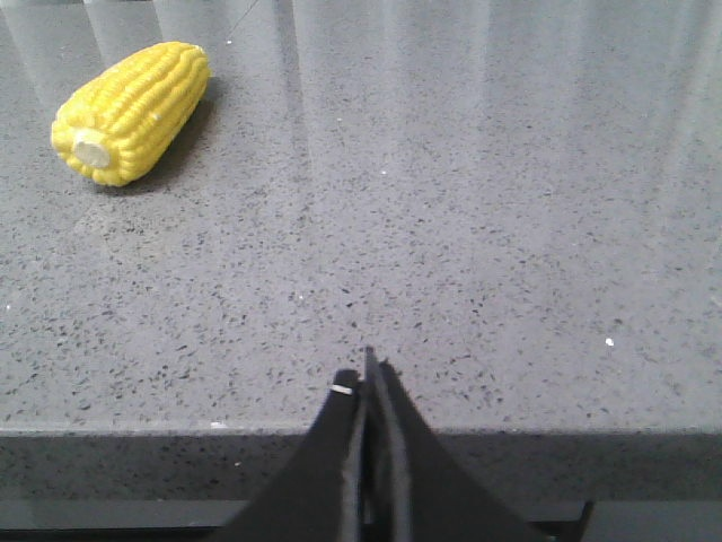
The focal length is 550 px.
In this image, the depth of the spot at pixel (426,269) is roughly twenty-three centimetres.
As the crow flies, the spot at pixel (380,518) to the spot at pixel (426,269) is fifteen centimetres.
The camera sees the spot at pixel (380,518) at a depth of nine centimetres.
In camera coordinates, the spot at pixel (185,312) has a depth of twenty-one centimetres.
